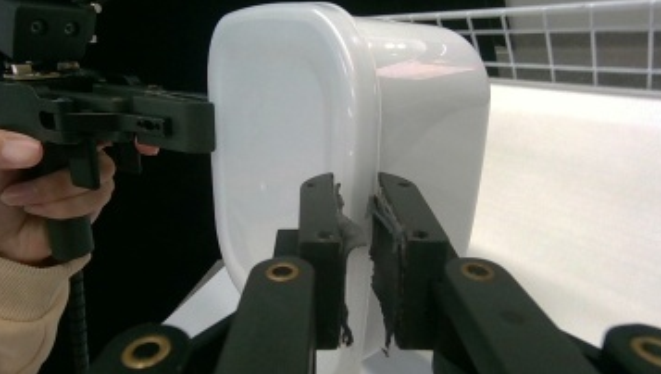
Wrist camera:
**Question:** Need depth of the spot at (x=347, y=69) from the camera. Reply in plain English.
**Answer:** The camera's distance to the spot at (x=347, y=69) comes out to 10.7 centimeters.

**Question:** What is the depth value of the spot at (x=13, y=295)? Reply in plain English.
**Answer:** The depth of the spot at (x=13, y=295) is 26.9 centimeters.

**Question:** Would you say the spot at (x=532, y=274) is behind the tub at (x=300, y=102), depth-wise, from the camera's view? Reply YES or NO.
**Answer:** YES

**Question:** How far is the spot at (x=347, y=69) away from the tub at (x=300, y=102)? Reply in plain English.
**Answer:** The straight-line distance between the spot at (x=347, y=69) and the tub at (x=300, y=102) is 3.5 centimeters.

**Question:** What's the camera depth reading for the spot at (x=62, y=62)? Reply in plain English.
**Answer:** The spot at (x=62, y=62) sits 22.6 centimeters from the camera.

